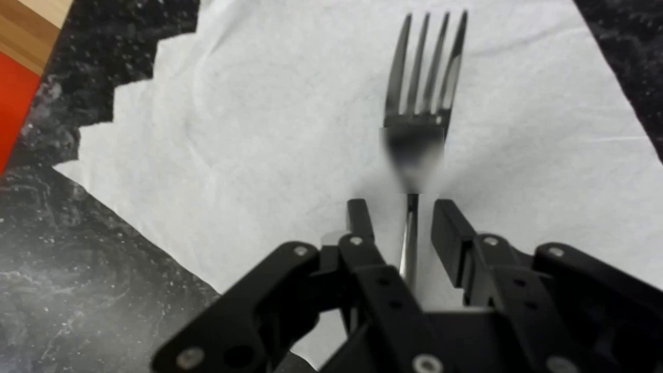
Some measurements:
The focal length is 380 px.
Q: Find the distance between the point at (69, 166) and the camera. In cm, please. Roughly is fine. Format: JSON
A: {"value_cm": 17}
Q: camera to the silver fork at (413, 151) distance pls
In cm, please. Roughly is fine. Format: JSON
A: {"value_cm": 16}
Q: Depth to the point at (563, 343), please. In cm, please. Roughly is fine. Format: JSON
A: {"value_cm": 7}
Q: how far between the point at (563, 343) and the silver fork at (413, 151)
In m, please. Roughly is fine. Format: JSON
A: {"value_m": 0.10}
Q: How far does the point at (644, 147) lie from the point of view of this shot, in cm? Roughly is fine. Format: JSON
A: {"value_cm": 16}
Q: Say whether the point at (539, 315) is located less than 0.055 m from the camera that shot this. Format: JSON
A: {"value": false}
